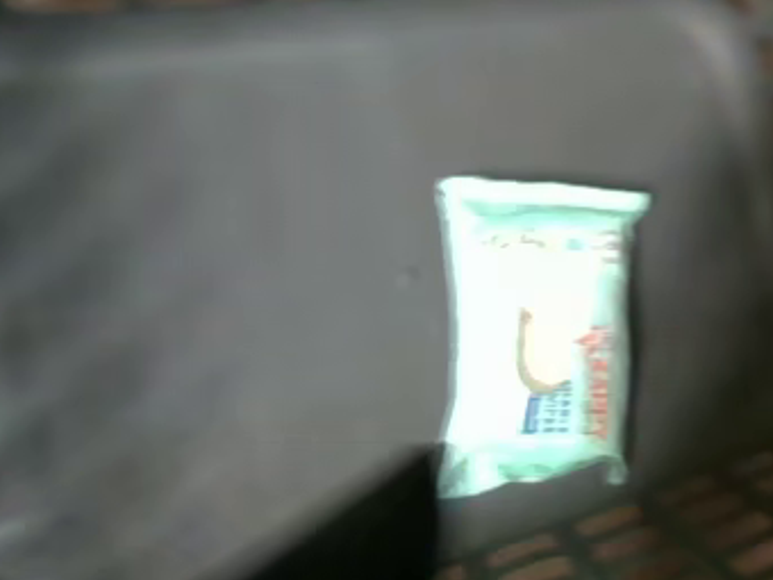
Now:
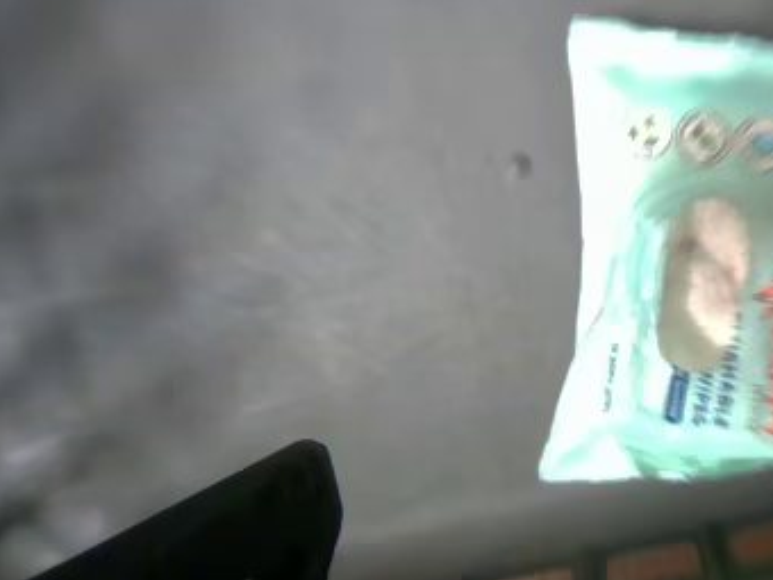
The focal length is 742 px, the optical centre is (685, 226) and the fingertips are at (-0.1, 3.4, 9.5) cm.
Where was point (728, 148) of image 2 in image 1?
[553, 248]
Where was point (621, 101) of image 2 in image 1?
[480, 221]
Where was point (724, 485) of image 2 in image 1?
[567, 484]
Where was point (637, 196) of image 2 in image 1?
[494, 281]
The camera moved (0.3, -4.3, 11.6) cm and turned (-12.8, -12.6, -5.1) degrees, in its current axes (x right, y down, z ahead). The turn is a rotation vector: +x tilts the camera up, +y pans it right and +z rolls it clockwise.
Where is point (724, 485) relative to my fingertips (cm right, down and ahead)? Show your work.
In image 1: (567, 484)
Lens distortion: small
With the camera's turn undone = (567, 484) rotated by (12.8, 12.6, 5.1) degrees = (719, 303)
Shift in y = 303 - 485 = -182 px
Pixels from centre = 303 - 226 = 77 px
Depth = (focal length * move down - pixels from centre * move ahead) / shift = (742 * (-4.3) - 77 * 11.6) / (-182) = (-3190.6 - 893.2) / (-182) = -4083.8 / (-182) = 22.4 cm
Right of the camera = (x - centre x) * depth / focal length = (724 - 685) * 22.4 / 742 = 1.2 cm
Down from the camera = (y - centre y) * depth / focal length = (485 - 226) * 22.4 / 742 = 7.8 cm
Offset = (right, down, depth) - fingertips = (1.2, 7.8, 22.4) - (-0.1, 3.4, 9.5) = (1.3, 4.4, 12.9) cm
Would the fingertips close on that exact spot? no
